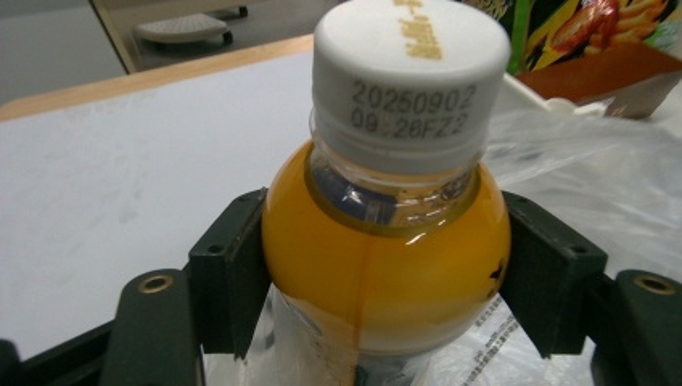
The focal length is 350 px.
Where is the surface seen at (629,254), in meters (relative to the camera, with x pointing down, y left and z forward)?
(0.037, -0.174, 0.209)

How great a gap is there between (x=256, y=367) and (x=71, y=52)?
1378 millimetres

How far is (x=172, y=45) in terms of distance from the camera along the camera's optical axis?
1755 mm

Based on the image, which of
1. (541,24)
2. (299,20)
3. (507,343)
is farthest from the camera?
(299,20)

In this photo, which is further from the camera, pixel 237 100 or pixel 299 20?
pixel 299 20

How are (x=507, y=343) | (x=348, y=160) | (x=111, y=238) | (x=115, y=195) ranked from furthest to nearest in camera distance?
(x=115, y=195)
(x=111, y=238)
(x=507, y=343)
(x=348, y=160)

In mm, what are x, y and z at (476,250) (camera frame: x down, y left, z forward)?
(12, -27, 71)

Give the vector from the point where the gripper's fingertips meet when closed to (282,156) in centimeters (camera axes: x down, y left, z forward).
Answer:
(-3.9, 6.1, 19.0)

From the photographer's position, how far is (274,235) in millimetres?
78

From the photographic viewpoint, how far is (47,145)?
0.316 m

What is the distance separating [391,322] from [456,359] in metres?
0.144

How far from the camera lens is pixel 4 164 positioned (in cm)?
29.9

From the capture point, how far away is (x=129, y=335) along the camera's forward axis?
5.4 centimetres

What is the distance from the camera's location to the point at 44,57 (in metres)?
1.102

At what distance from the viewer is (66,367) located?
6.0 centimetres

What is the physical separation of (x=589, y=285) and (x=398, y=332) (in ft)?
0.129

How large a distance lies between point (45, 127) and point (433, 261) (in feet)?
1.342

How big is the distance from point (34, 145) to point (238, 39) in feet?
5.404

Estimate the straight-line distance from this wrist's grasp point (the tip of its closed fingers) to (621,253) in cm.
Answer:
18.8

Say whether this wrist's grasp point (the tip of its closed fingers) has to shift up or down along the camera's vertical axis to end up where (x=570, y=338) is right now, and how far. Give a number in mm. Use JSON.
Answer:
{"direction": "down", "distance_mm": 23}

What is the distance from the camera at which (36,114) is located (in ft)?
1.140

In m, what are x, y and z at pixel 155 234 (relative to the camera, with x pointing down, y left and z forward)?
(0.029, 0.134, 0.250)

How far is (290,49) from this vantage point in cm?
45.2

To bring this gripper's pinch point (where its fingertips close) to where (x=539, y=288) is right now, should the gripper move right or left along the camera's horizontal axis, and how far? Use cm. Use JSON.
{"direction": "right", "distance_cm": 3.4}

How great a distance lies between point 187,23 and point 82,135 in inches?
63.77

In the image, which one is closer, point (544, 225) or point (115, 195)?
point (544, 225)

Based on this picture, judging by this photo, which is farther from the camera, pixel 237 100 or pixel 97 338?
pixel 237 100
